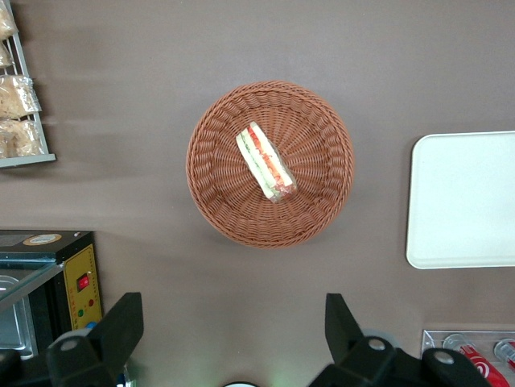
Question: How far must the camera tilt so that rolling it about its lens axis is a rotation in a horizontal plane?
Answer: 12 degrees

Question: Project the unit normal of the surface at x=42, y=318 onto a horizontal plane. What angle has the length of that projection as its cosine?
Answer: 86 degrees

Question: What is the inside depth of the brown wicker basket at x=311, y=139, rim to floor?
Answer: 4.6 cm

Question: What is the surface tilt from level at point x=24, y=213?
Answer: 0 degrees

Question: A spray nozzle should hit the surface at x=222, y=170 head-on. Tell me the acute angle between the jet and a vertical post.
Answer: 4 degrees

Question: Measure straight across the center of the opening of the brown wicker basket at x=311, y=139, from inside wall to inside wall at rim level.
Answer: 26.9 cm

